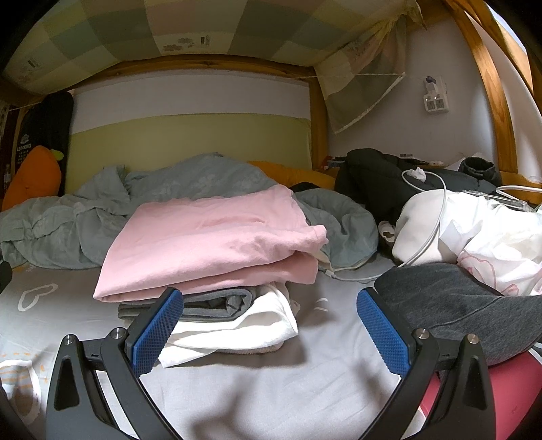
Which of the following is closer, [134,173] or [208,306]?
[208,306]

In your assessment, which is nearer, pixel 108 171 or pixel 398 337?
pixel 398 337

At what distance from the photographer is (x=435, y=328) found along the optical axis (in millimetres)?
134

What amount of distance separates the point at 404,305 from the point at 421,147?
625 mm

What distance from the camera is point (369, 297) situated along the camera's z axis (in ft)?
0.296

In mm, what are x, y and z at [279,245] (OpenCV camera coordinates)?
(7, 12, 163)

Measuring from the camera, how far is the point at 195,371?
0.166 meters

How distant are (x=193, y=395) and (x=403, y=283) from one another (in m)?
0.273

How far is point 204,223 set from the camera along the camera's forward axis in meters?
0.212

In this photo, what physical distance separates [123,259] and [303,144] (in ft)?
3.634

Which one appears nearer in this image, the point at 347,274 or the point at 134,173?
the point at 347,274

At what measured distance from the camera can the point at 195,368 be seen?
17.0cm

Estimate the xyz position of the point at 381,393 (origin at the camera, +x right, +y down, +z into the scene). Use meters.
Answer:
(0.098, 0.143, 0.121)

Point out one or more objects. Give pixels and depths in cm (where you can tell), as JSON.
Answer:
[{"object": "pink garment", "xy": [210, 237], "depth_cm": 17.8}, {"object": "cable", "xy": [445, 202]}, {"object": "bed sheet", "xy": [254, 382], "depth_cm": 15.9}, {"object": "dark grey garment", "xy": [457, 298]}]

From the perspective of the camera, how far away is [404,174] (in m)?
0.376

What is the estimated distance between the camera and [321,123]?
1.030 metres

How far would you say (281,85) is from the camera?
3.194 feet

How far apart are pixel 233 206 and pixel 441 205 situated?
0.317m
